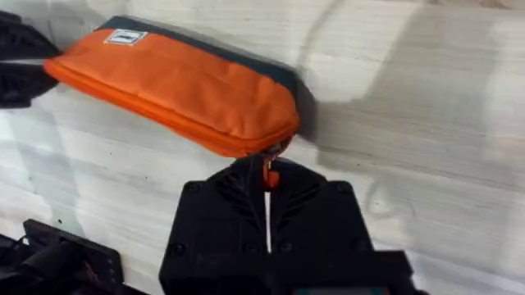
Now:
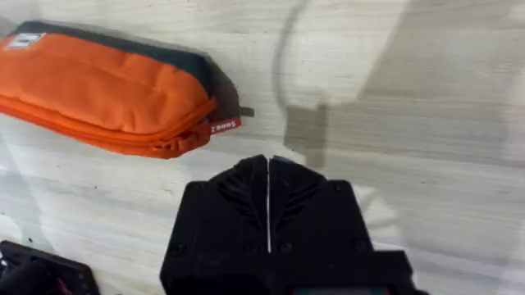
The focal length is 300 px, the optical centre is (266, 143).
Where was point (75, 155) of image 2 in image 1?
[133, 145]
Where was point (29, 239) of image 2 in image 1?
[59, 220]
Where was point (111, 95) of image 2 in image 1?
[220, 100]
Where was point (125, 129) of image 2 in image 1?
[233, 132]
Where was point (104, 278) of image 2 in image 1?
[133, 265]
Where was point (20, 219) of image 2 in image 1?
[53, 200]
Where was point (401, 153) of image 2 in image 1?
[460, 176]
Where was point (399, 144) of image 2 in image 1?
[459, 168]
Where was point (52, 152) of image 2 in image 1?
[107, 139]
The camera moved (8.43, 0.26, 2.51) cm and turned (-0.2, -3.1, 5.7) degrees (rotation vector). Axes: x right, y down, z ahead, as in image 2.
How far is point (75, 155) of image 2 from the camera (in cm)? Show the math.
In image 1: (133, 145)
Lens distortion: small
Without the rotation = (133, 145) rotated by (0.2, 3.1, -5.7) degrees = (153, 156)
Parallax in x = 153 - 75 = 78 px
Pixels from centre = 153 - 266 = -113 px
Depth = (focal length · move right - pixels from centre · move ahead) / parallax = (300 · 8.43 - (-113) · 2.51) / 78 = (2529 - (-283.63)) / 78 = 2812.63 / 78 = 36.1 cm
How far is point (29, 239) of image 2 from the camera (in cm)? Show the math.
In image 1: (59, 220)
Lens distortion: small
Without the rotation = (59, 220) rotated by (0.2, 3.1, -5.7) degrees = (90, 235)
Parallax in x = 90 - 29 = 61 px
Pixels from centre = 90 - 266 = -176 px
Depth = (focal length · move right - pixels from centre · move ahead) / parallax = (300 · 8.43 - (-176) · 2.51) / 61 = (2529 - (-441.76)) / 61 = 2970.76 / 61 = 48.7 cm
